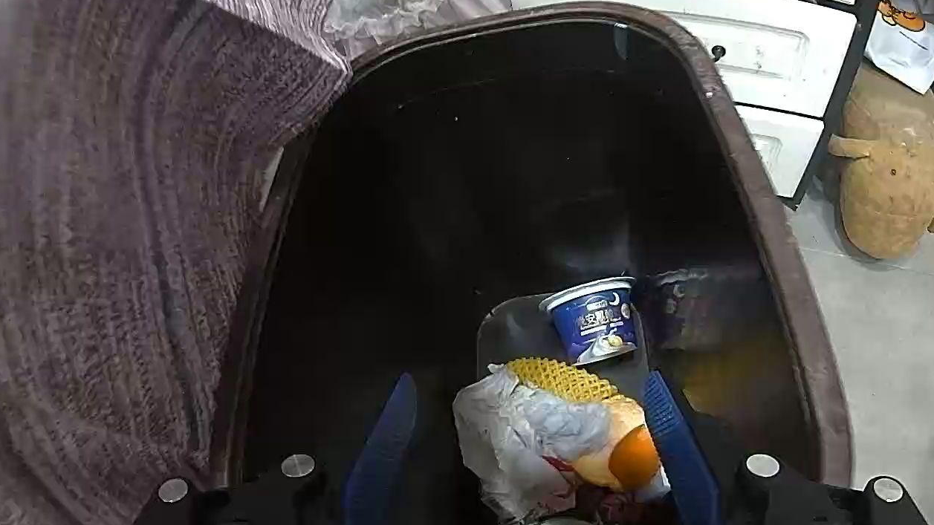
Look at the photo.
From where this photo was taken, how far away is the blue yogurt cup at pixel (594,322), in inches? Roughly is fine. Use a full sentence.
Seen from the camera, the blue yogurt cup at pixel (594,322) lies at a depth of 15 in.

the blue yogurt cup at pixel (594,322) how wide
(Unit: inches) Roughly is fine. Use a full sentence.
The span of the blue yogurt cup at pixel (594,322) from edge to edge is 3 in.

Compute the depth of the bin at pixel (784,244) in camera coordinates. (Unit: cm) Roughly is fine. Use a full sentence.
The z-distance from the camera to the bin at pixel (784,244) is 13 cm.

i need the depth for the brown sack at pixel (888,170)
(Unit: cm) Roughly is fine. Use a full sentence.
The z-distance from the camera to the brown sack at pixel (888,170) is 52 cm.

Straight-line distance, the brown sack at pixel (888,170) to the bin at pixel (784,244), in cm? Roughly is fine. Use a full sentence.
The real-world distance between the brown sack at pixel (888,170) and the bin at pixel (784,244) is approximately 61 cm.

